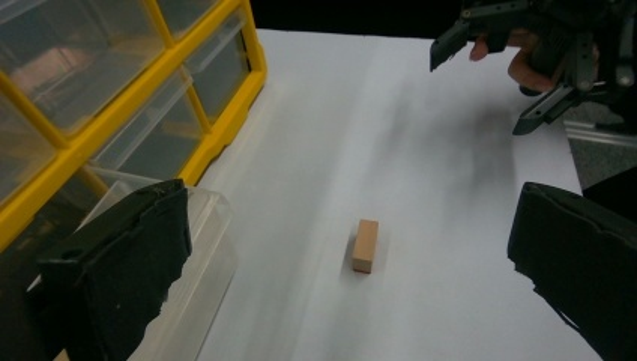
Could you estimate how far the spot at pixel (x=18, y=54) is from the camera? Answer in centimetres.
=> 16.8 cm.
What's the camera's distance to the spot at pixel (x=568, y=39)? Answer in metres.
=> 0.242 m.
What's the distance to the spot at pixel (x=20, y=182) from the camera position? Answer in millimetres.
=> 177 mm.
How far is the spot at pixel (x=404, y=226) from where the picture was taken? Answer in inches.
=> 11.3 in.
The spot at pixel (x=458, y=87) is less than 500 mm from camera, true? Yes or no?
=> Yes.
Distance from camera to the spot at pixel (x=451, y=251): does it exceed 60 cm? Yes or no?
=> No.
